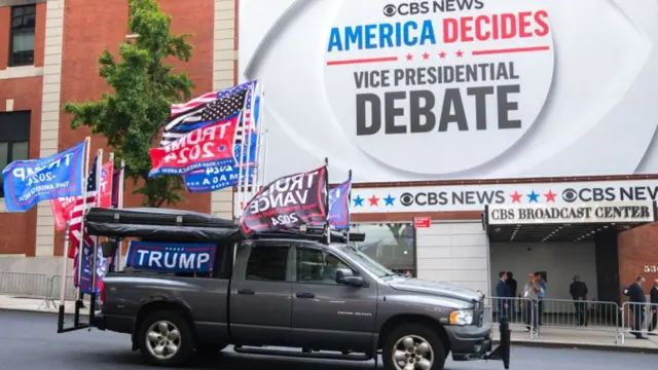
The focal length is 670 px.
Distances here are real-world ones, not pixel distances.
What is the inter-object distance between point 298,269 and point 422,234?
12.5 m

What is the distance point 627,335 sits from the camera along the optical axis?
17.0 m

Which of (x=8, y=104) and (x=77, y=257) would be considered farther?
(x=8, y=104)

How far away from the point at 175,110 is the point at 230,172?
1.48m

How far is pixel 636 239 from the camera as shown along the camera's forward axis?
2012cm

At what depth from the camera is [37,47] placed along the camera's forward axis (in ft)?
82.1

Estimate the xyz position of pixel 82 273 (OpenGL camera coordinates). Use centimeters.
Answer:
(-397, -143, -1074)

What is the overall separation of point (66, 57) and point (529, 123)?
656 inches

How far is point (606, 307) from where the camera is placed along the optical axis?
15.9 m

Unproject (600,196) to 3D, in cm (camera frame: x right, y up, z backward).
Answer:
(828, -36, -2028)

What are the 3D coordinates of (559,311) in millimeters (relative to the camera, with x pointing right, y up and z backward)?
(5767, -3172, -16641)

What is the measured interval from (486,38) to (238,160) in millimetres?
11755

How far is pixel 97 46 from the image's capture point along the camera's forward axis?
24359 mm

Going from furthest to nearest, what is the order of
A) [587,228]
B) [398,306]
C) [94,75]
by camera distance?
1. [94,75]
2. [587,228]
3. [398,306]

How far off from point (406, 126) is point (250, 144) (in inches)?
394

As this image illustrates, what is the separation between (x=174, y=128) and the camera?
11875 millimetres

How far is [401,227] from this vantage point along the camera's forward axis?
21.6 m

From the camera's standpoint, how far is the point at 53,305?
64.0 ft

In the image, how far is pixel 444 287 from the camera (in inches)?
362

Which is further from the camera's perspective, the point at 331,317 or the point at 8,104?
the point at 8,104

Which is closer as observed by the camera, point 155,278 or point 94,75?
point 155,278

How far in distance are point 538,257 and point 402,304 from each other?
15.6m

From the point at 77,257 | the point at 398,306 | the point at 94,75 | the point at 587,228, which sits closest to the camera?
the point at 398,306
